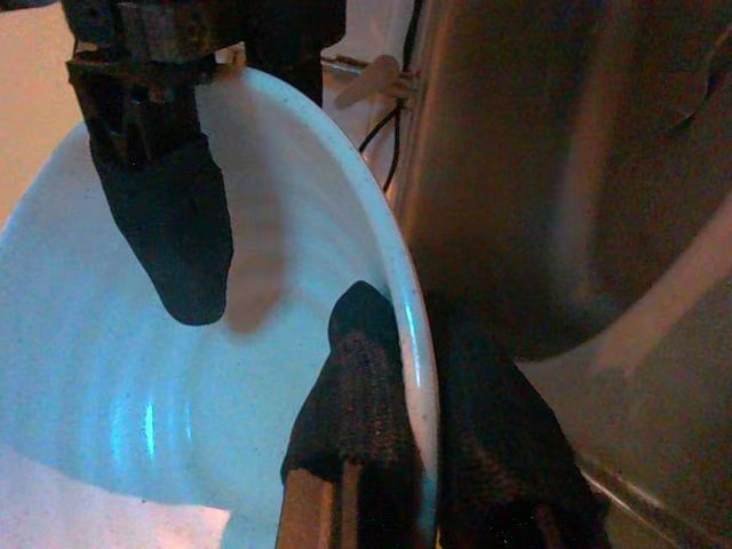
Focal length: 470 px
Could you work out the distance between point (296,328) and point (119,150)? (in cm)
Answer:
6.3 centimeters
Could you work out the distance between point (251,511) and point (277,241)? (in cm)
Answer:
8.0 centimeters
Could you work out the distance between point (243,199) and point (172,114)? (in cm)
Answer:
3.2 centimeters
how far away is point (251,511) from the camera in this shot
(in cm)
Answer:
Roughly 13.8 centimeters.
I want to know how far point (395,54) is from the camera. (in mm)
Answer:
Approximately 536 millimeters.
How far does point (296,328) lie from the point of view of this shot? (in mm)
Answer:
It's about 134 millimeters away.
